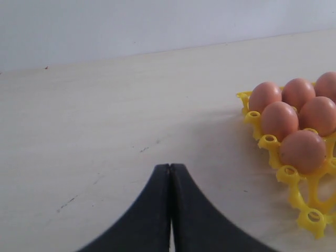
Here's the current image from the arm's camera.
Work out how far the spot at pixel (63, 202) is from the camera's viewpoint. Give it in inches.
12.1 inches
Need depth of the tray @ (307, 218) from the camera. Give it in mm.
231 millimeters
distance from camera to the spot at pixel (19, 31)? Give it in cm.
58.9 centimeters
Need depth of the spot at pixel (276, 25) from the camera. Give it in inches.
26.2 inches
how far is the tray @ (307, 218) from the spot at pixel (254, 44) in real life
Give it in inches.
19.9 inches
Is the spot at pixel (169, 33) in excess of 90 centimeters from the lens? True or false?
false
